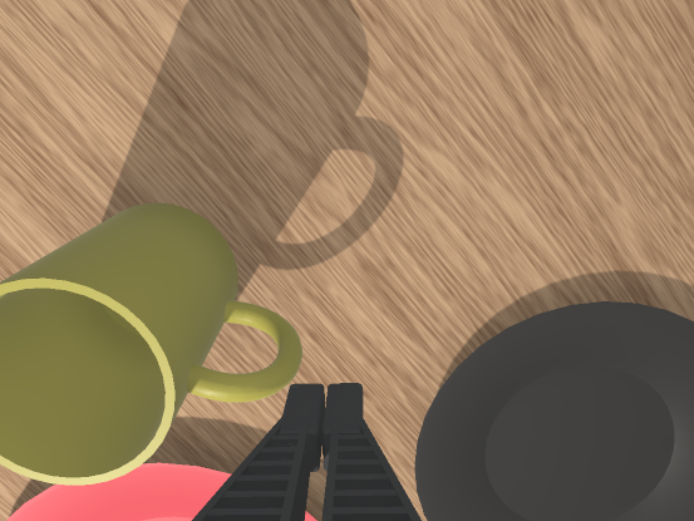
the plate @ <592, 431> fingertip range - 0.22 m
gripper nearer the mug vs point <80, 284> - Point <80, 284>
